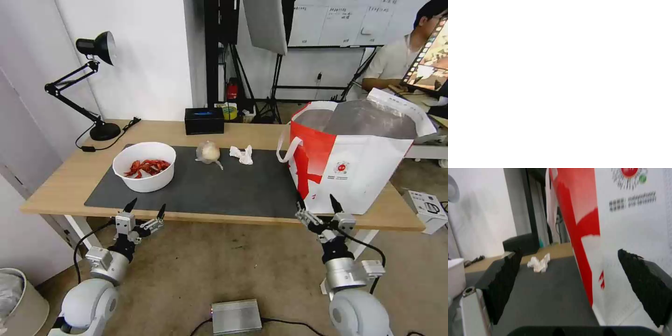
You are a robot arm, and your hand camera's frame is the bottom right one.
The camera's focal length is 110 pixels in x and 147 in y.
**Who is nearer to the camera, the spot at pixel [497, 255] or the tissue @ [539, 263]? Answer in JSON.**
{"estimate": "tissue @ [539, 263]"}

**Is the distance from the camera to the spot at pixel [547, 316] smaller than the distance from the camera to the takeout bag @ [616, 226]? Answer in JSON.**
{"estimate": false}

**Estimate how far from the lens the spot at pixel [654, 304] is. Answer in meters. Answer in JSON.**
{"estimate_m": 0.079}

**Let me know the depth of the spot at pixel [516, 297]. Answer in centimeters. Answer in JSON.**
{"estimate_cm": 35.6}

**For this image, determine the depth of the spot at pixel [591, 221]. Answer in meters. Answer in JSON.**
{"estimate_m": 0.168}

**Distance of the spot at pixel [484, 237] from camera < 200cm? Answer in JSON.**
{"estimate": true}

